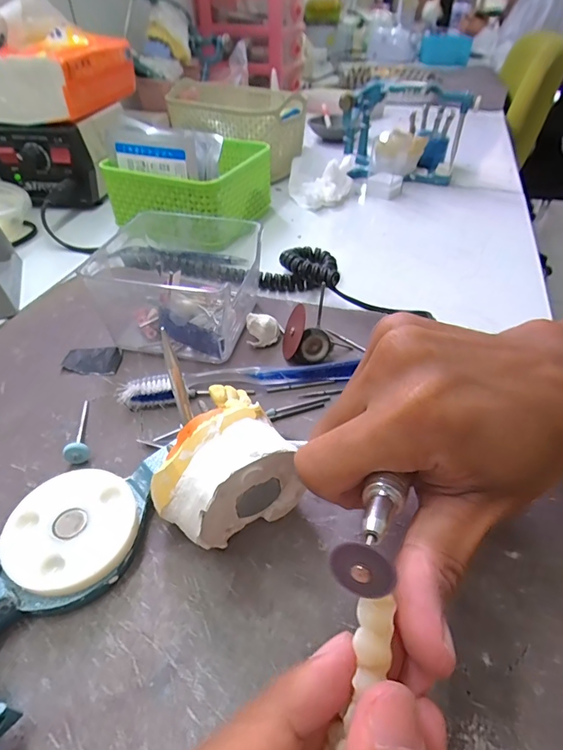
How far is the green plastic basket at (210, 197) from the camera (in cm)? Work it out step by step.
Endpoints: (105, 183), (270, 177)
Real size ~ 17.3 cm
Size in the image = sqrt((270 - 105)**2 + (183 - 177)**2) = 165 px
Focal length ~ 430 px
Distance = focal length * real size / size in the image = 430 * 17.3 / 165 = 45.1 cm
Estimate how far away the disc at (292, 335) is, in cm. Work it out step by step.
Endpoints: (303, 304), (285, 359)
Real size ~ 3.9 cm
Size in the image = sqrt((303 - 285)**2 + (359 - 304)**2) = 58 px
Distance = focal length * real size / size in the image = 430 * 3.9 / 58 = 28.9 cm
